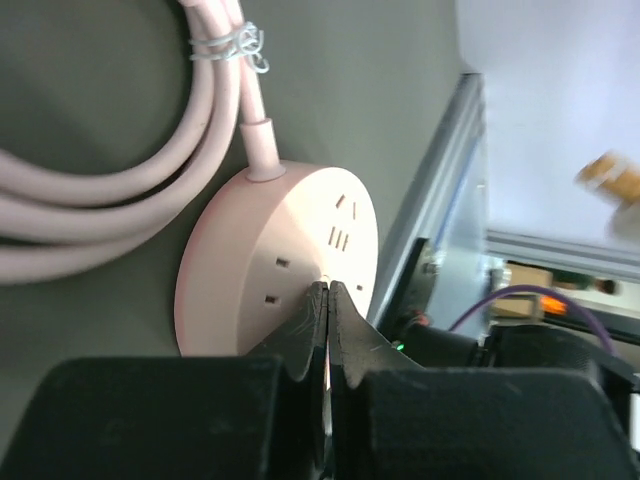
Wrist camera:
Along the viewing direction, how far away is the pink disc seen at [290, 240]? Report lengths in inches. About 5.2 in
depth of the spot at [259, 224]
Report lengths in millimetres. About 121 mm
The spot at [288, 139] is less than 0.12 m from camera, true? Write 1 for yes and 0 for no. 0
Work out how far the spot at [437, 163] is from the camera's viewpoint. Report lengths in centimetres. About 36.7 cm
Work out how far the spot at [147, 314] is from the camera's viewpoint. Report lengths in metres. About 0.124 m
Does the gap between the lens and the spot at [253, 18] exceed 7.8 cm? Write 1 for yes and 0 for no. 1
